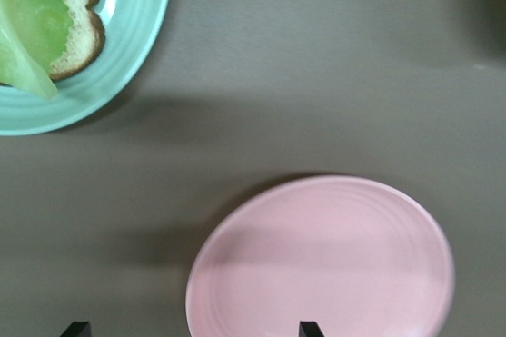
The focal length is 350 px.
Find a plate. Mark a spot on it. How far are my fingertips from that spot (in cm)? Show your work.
Where the fingertips would meet: pixel (196, 329), depth ~ 16.4 cm
Plate: pixel (339, 252), depth ~ 26.8 cm
Ahead = object depth - fingertip depth = 26.8 - 16.4 = 10.4 cm
Right of the fingertips ~ 10.3 cm
Down from the fingertips ~ -2.0 cm
Distance = sqrt(ahead**2 + right**2 + down**2) = sqrt(10.4**2 + 10.3**2 + (-2.0)**2) = 14.8 cm
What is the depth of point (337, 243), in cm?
26.5
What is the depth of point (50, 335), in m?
0.285
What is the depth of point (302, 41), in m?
0.221
